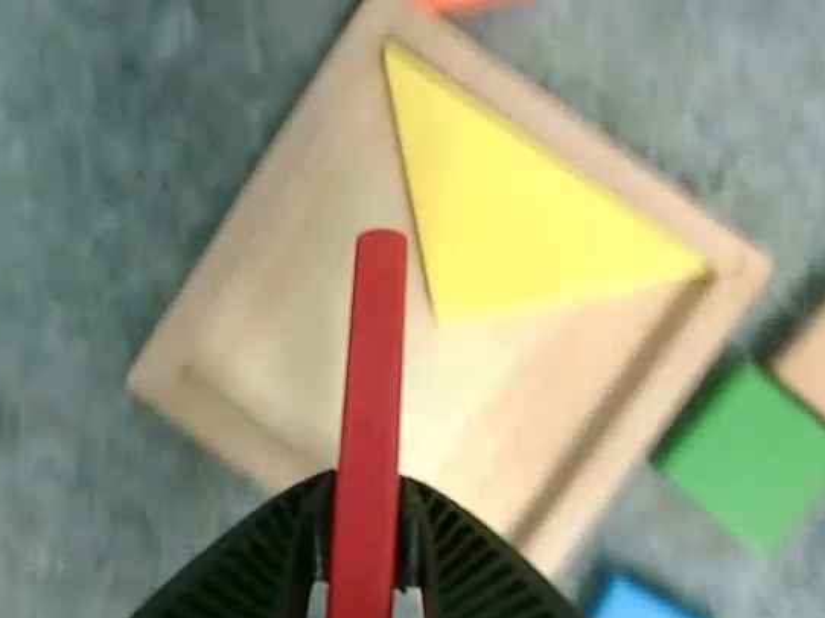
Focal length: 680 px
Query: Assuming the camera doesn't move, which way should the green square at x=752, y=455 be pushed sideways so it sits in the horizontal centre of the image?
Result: left
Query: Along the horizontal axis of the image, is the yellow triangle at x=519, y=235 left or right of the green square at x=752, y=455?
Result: left
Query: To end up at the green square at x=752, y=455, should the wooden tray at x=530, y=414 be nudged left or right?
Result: right
